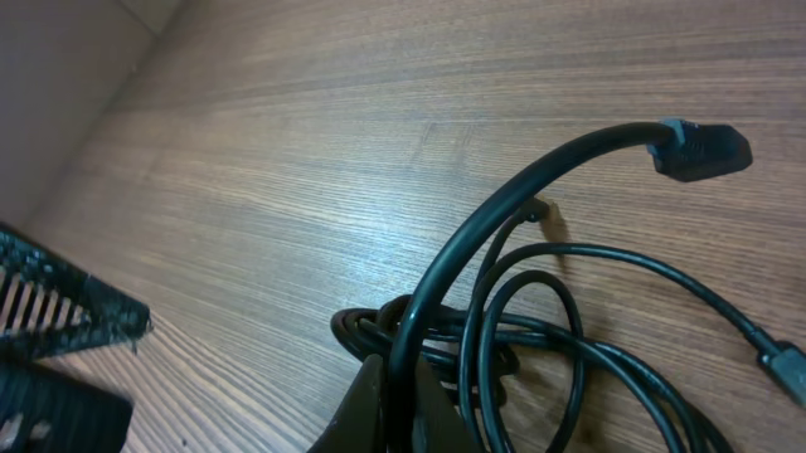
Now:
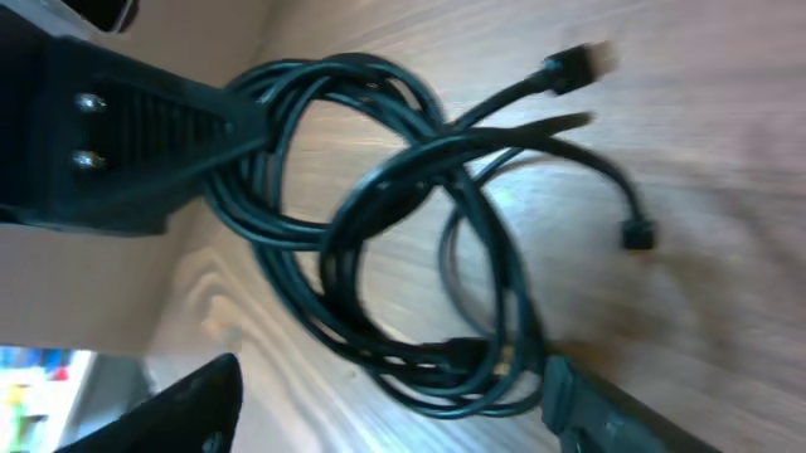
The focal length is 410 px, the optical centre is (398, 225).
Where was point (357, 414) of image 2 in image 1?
out of view
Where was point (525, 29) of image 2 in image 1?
[395, 120]
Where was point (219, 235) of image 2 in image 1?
hidden
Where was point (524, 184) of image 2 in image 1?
[380, 256]
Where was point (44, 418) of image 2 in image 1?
out of view
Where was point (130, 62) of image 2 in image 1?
moved
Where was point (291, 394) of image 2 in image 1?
out of view
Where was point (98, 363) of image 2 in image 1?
out of view
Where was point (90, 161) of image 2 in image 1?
out of view
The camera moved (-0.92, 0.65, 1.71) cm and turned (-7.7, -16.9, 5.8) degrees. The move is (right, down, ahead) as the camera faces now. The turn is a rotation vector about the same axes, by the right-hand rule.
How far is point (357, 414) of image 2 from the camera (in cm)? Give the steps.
Match in image 1: out of view, so can't triangulate
Depth ≈ 30.8 cm
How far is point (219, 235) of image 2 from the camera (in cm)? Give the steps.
Match in image 1: hidden, so can't triangulate
Depth ≈ 60.6 cm
